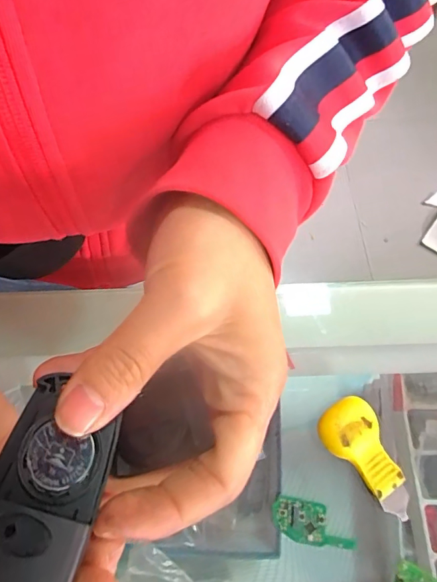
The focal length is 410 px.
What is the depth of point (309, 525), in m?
0.243
